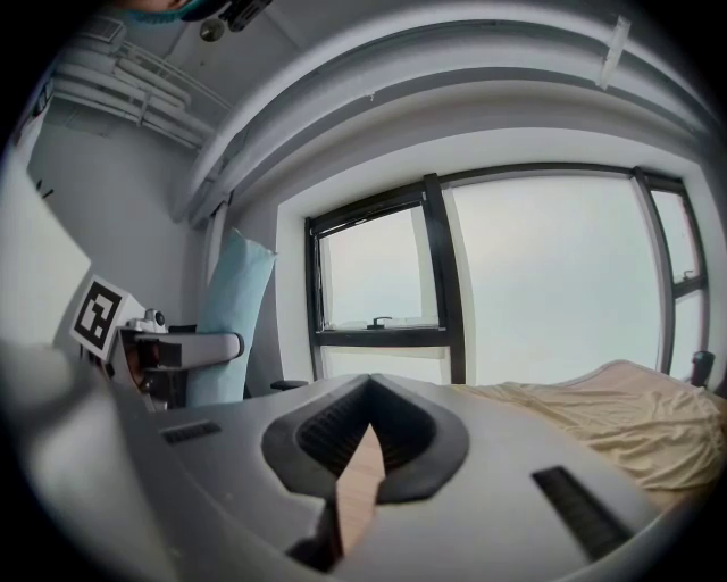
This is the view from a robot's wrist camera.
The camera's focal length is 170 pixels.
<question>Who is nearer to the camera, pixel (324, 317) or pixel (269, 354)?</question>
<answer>pixel (269, 354)</answer>
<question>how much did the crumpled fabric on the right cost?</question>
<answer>Can't tell from a photo.</answer>
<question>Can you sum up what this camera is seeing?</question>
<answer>A fisheye view over a grey gripper body shows a room with dark-framed windows, pale overhead pipes, rumpled cream fabric on the right, and a black-and-white square marker on the left.</answer>
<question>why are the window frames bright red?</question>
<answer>They're not red, they're black.</answer>
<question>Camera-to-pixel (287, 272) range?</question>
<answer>105.3 cm</answer>
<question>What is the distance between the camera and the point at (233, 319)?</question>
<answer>14.0 cm</answer>
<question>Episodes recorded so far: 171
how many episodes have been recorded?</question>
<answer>171 episodes have been recorded so far.</answer>
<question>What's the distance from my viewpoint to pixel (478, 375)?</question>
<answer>79.6 cm</answer>
